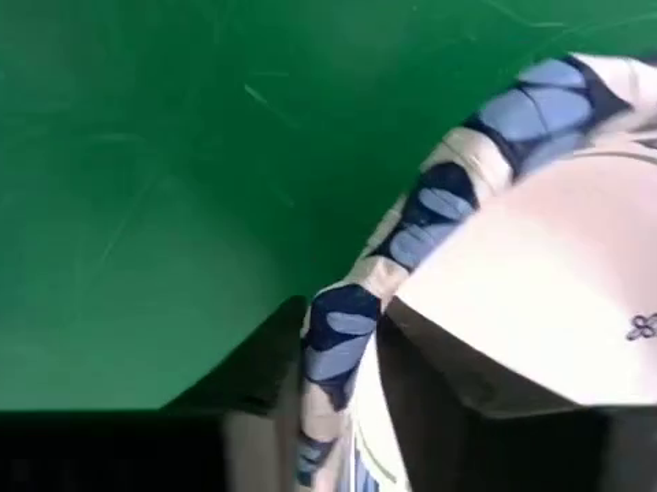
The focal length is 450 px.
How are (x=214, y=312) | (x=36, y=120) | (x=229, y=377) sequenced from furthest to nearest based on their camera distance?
(x=214, y=312), (x=36, y=120), (x=229, y=377)

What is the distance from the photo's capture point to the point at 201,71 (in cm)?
10.7

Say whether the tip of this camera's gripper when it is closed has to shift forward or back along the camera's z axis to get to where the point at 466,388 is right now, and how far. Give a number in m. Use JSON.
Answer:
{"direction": "back", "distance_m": 0.045}

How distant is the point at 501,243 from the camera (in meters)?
0.131

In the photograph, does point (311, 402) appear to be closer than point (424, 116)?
Yes

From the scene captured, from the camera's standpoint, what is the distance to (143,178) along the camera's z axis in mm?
115

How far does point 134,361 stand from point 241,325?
0.038 metres

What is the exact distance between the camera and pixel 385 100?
11.3 centimetres

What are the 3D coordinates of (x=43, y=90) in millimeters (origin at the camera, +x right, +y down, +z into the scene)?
(-70, -38, 104)

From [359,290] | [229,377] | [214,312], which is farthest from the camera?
[214,312]

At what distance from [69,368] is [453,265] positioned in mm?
124

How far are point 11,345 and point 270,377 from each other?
0.112 meters

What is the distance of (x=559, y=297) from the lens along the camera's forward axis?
14.1 centimetres

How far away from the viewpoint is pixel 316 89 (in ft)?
0.364

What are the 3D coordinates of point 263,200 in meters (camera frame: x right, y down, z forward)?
(-0.018, -0.013, 0.121)

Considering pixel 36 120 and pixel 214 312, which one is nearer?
pixel 36 120

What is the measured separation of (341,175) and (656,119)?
68 mm

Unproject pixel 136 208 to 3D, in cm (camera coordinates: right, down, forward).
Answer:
(-5.3, -1.0, 11.8)

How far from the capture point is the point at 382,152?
0.119 metres

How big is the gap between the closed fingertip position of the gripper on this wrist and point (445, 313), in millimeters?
38

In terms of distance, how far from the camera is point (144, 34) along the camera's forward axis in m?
0.102

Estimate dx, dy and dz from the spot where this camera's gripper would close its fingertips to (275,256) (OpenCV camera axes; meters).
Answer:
(-0.020, -0.015, 0.018)

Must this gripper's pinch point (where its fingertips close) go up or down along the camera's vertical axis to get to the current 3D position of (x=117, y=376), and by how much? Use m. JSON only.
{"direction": "down", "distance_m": 0.025}

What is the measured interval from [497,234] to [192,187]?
0.284 ft

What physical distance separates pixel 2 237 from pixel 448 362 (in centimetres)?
12.0

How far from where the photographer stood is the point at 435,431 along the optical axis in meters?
0.073
